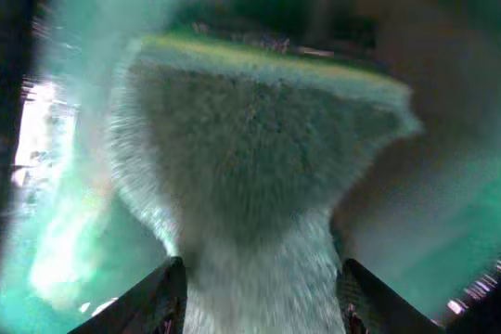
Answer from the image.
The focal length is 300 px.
From the end effector fingertips to the green sponge @ column 242, row 159 it is 37 mm.
